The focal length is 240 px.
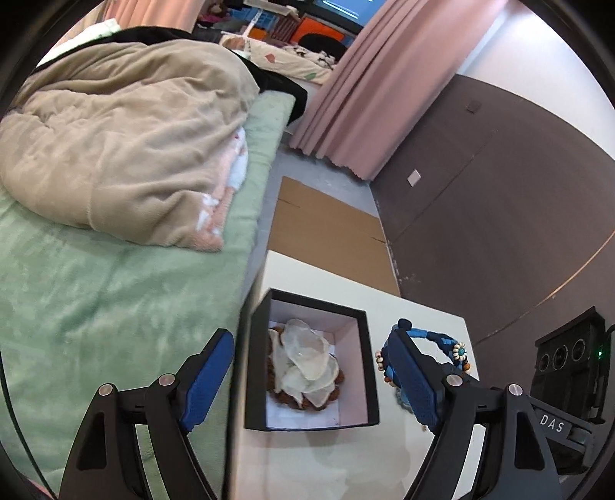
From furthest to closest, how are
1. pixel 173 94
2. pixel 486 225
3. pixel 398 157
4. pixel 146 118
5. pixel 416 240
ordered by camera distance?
pixel 398 157 > pixel 416 240 > pixel 486 225 > pixel 173 94 > pixel 146 118

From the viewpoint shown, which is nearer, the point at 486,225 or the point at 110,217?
the point at 110,217

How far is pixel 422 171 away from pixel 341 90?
27.27 inches

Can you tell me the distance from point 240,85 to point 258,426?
60.6cm

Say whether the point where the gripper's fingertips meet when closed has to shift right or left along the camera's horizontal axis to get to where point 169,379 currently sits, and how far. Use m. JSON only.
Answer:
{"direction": "left", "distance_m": 0.051}

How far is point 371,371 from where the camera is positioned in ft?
0.652

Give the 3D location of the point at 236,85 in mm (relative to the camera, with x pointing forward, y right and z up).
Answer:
(390, -160, 402)

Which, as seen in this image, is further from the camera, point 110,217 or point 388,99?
point 388,99

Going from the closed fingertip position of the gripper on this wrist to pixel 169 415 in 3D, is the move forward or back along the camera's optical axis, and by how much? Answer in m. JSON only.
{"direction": "back", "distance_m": 0.078}

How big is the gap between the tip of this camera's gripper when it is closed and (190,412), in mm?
81

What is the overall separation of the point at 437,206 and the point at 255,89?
97.2cm

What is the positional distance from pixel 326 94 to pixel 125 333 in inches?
59.37

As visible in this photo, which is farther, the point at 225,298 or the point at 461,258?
the point at 461,258

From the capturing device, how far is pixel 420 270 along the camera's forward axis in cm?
104.7

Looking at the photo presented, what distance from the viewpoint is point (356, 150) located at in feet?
4.916

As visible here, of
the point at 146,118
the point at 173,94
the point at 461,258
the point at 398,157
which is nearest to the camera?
the point at 146,118

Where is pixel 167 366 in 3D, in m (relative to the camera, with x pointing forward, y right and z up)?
(0.167, -0.124, -0.086)

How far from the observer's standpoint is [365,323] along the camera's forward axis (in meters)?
0.229

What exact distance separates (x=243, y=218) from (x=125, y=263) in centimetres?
18.0

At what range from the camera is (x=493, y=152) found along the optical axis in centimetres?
73.5

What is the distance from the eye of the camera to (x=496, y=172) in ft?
2.351

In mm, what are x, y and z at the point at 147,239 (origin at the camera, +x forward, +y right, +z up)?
(216, -179, 30)

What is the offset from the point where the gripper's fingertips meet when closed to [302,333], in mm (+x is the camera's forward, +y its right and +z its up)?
(93, -6, -29)

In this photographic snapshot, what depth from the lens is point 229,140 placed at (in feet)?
1.259

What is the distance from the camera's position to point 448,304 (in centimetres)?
83.7

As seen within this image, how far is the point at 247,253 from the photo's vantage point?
0.981 ft

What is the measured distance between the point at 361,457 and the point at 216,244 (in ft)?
0.956
